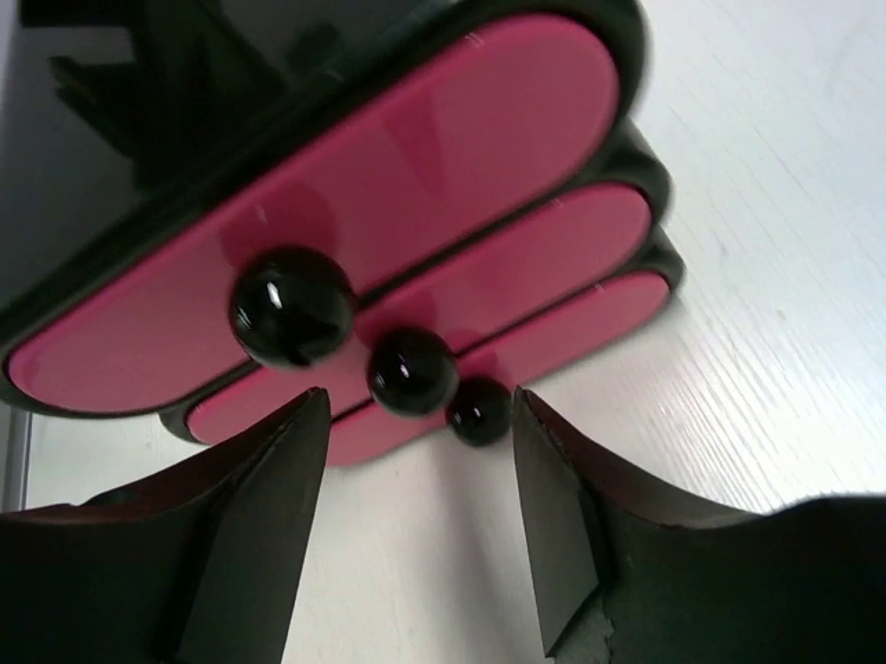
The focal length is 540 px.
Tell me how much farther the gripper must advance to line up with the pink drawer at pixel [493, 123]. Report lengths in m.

0.030 m ahead.

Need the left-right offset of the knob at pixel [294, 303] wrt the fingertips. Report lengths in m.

Maybe 0.027 m to the left.

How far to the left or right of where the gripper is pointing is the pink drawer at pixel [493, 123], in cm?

It's 1.7 cm to the right.

